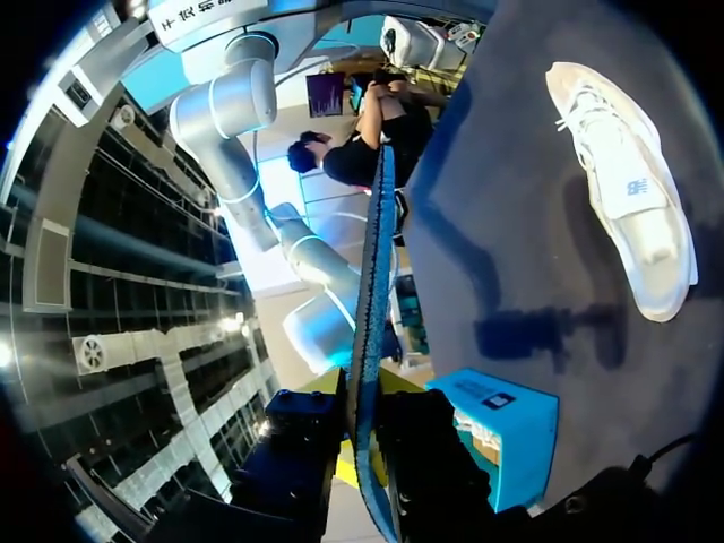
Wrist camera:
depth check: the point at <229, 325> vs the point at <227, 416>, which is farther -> The point at <229, 325>
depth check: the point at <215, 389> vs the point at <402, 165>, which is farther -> The point at <215, 389>
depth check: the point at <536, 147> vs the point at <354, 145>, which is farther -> The point at <354, 145>
